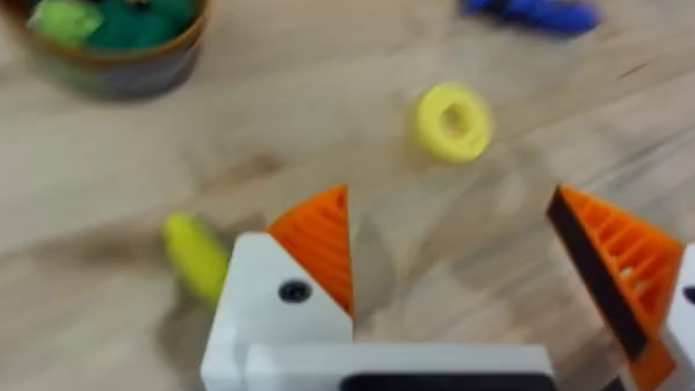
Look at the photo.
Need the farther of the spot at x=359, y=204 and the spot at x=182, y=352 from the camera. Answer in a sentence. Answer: Of the spot at x=359, y=204 and the spot at x=182, y=352, the one sitting further away is the spot at x=359, y=204.
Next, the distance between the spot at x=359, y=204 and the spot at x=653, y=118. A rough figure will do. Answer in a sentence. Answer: The vector from the spot at x=359, y=204 to the spot at x=653, y=118 has a length of 592 mm.
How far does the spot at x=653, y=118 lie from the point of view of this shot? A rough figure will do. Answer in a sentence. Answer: The camera is separated from the spot at x=653, y=118 by 706 mm.
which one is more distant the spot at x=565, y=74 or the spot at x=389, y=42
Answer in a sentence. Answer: Out of the spot at x=565, y=74 and the spot at x=389, y=42, the one further from the camera is the spot at x=565, y=74.
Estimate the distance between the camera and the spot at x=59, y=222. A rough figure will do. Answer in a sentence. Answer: Seen from the camera, the spot at x=59, y=222 lies at a depth of 313 mm.
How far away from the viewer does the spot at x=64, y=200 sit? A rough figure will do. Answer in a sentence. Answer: From where the picture was taken, the spot at x=64, y=200 is about 318 mm away.
